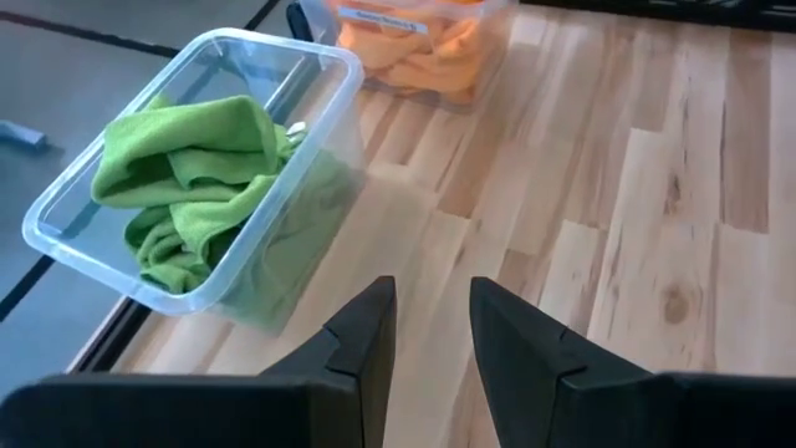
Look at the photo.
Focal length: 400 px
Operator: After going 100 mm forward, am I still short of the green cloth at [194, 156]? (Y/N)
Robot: Y.
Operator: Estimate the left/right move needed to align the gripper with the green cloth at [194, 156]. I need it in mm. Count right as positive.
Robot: -175
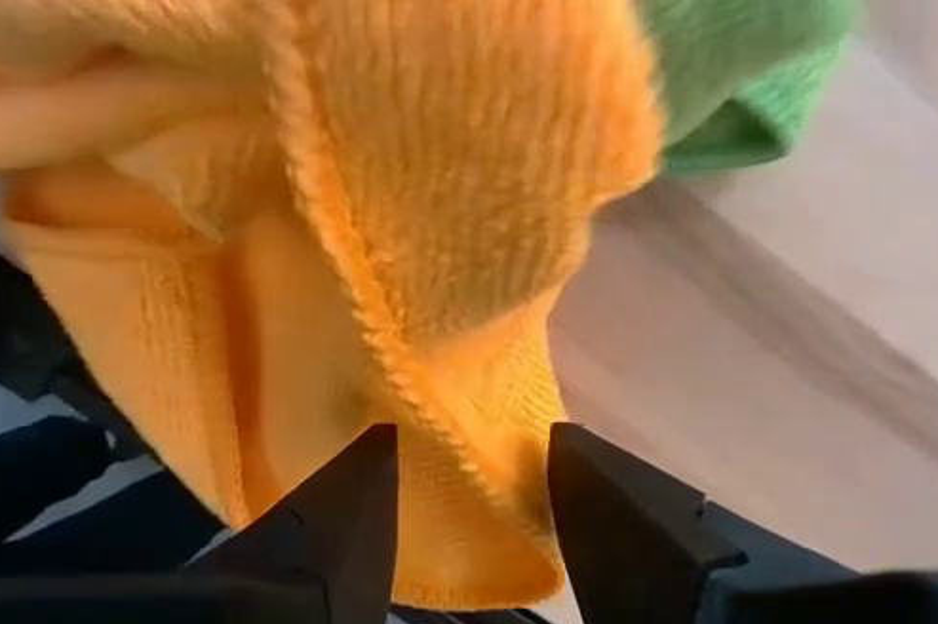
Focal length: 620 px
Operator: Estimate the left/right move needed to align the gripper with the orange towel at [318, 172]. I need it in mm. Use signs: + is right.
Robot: -21
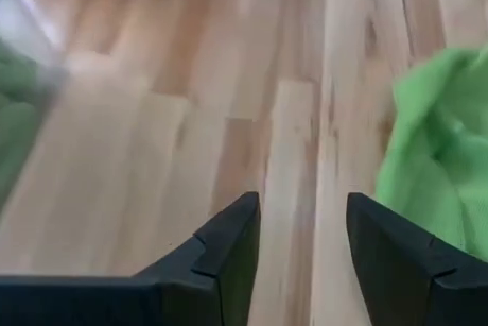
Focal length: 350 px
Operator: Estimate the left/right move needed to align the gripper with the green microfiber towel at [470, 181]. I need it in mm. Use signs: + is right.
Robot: +152
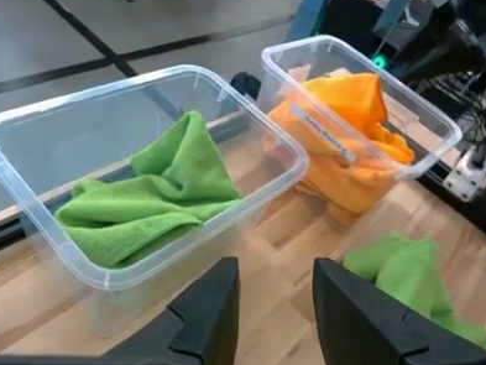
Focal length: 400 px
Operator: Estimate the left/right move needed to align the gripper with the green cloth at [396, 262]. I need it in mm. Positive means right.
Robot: +158
